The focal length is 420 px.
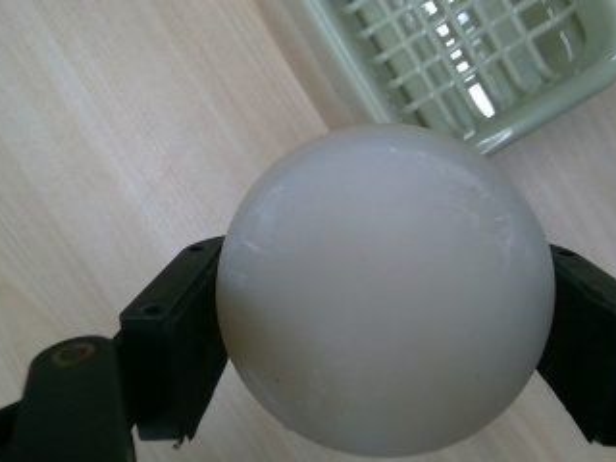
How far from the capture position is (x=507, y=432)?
165mm

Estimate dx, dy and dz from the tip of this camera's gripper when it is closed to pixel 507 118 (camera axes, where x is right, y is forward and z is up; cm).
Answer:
(4.5, 1.2, 4.1)

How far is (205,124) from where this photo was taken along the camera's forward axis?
0.538 ft

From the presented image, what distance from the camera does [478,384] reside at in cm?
7.3

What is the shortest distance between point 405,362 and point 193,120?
0.128 m

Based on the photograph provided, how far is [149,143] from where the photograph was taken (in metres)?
0.167

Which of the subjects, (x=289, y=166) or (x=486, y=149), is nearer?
(x=289, y=166)

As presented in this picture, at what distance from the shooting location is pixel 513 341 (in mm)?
73

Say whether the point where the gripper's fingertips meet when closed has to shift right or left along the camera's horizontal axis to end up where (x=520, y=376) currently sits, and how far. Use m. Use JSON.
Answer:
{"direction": "right", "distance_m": 0.024}

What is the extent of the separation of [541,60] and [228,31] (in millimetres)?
113

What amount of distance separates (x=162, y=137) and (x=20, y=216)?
0.068 m

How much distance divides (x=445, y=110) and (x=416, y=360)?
0.104m

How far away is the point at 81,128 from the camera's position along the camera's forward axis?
0.170 metres

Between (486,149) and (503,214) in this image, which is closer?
(503,214)

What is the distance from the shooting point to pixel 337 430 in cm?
7.7

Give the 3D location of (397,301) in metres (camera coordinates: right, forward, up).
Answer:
(0.016, 0.072, -0.012)

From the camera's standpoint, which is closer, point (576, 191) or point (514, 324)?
point (514, 324)

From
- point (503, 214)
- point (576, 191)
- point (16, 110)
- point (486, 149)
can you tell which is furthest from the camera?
point (16, 110)

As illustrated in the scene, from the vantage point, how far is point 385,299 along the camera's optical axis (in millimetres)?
72

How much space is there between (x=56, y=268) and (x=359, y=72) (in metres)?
0.144

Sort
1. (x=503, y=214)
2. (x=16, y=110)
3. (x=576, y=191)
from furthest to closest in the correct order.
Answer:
(x=16, y=110) → (x=576, y=191) → (x=503, y=214)

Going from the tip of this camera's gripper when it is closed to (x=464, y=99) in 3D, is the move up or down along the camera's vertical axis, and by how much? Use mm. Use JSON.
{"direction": "up", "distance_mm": 53}

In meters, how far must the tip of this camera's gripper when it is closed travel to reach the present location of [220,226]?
0.076

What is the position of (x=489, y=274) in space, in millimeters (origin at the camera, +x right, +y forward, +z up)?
(31, 71, -7)

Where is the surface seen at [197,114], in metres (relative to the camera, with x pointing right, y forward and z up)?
(-0.042, 0.164, 0.045)

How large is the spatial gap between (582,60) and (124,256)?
179mm

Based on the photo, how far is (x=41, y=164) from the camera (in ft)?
0.567
